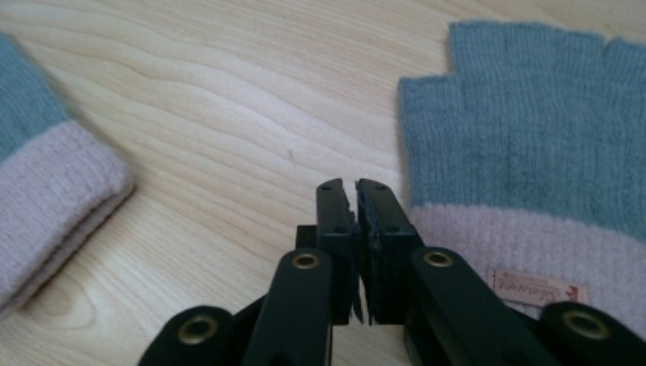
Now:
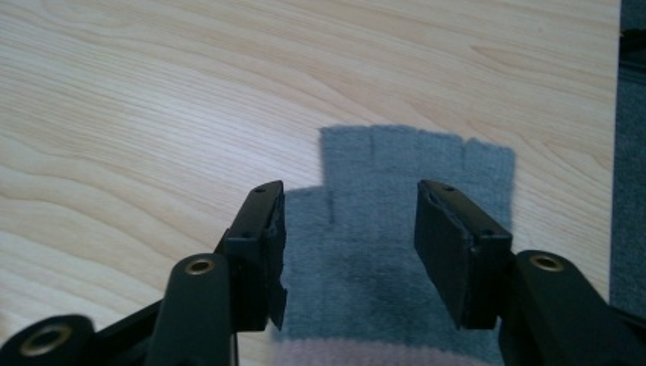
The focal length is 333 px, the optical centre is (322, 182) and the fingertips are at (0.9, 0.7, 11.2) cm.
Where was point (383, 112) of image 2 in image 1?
[511, 14]
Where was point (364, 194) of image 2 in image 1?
[500, 84]
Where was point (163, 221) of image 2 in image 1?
[293, 104]
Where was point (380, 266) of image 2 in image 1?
[520, 145]
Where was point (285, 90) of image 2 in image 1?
out of view
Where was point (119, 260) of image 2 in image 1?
[252, 134]
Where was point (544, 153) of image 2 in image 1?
out of view
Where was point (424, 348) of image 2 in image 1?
[568, 220]
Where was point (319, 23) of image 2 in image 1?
out of view
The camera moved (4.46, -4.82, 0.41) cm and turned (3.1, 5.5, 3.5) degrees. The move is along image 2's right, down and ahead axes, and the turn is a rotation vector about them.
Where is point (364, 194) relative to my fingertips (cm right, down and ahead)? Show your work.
In image 1: (500, 84)
Lens distortion: small
With the camera's turn undone = (500, 84) rotated by (-3.1, -5.5, -3.5) degrees = (453, 98)
Shift in y = 98 − 194 = -96 px
Pixels from centre = 98 − 182 = -84 px
Depth = (focal length × move down − pixels from centre × move ahead) / shift = (333 × (-4.82) − (-84) × 0.41) / (-96) = (-1605.06 − (-34.44)) / (-96) = -1570.62 / (-96) = 16.4 cm
Right of the camera = (x − centre x) × depth / focal length = (364 − 322) × 16.4 / 333 = 2.1 cm
Down from the camera = (y − centre y) × depth / focal length = (194 − 182) × 16.4 / 333 = 0.6 cm
From the fingertips = (right, down, depth) − fingertips = (2.1, 0.6, 16.4) − (0.9, 0.7, 11.2) = (1.2, -0.1, 5.2) cm
Would closing now pinch that exact spot? no
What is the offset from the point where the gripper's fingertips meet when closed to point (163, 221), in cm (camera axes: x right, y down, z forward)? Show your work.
In image 1: (293, 104)
Lens distortion: small
With the camera's turn undone = (293, 104) rotated by (-3.1, -5.5, -3.5) degrees = (257, 125)
Shift in y = 125 − 221 = -96 px
Pixels from centre = 125 − 182 = -57 px
Depth = (focal length × move down − pixels from centre × move ahead) / shift = (333 × (-4.82) − (-57) × 0.41) / (-96) = (-1605.06 − (-23.37)) / (-96) = -1581.69 / (-96) = 16.5 cm
Right of the camera = (x − centre x) × depth / focal length = (163 − 322) × 16.5 / 333 = -7.9 cm
Down from the camera = (y − centre y) × depth / focal length = (221 − 182) × 16.5 / 333 = 1.9 cm
From the fingertips = (right, down, depth) − fingertips = (-7.9, 1.9, 16.5) − (0.9, 0.7, 11.2) = (-8.8, 1.2, 5.3) cm
Would closing now pinch that exact spot? no
